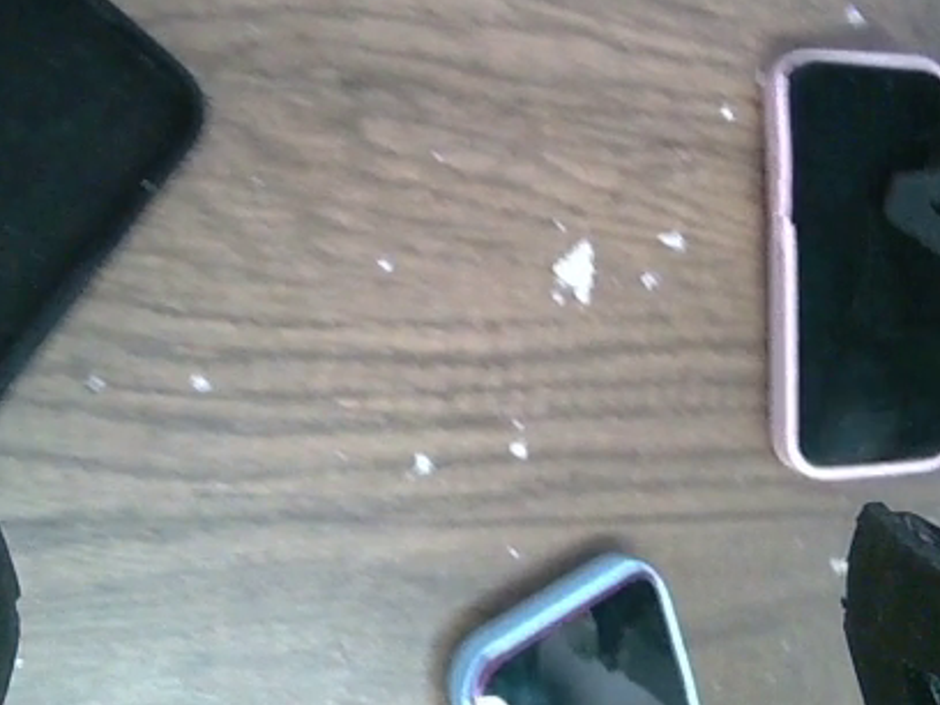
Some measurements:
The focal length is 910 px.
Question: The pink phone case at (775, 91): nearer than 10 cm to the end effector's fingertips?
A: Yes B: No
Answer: B

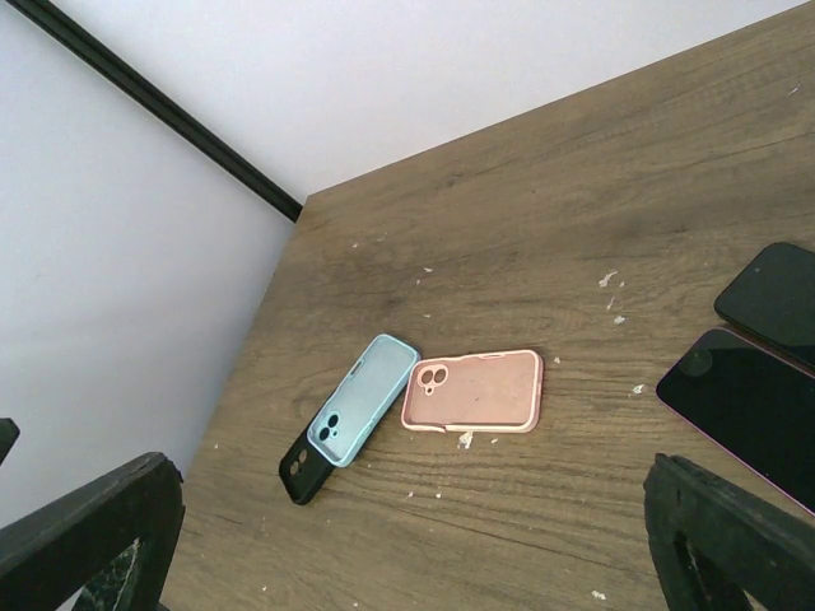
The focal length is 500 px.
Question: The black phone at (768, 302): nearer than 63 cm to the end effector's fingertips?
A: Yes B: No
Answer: A

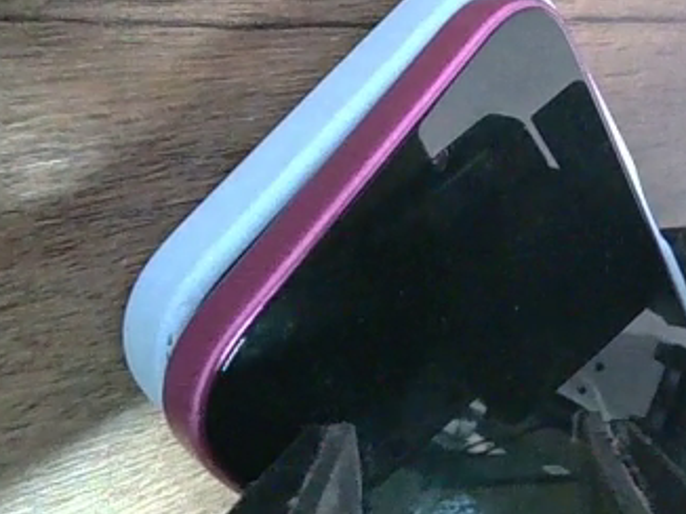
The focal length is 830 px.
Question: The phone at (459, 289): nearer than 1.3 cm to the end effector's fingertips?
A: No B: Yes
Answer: A

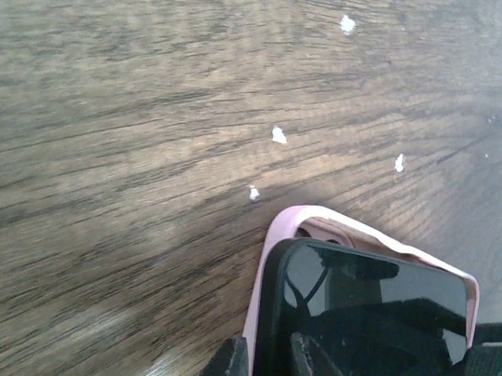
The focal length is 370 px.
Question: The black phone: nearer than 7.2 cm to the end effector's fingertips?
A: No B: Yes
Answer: B

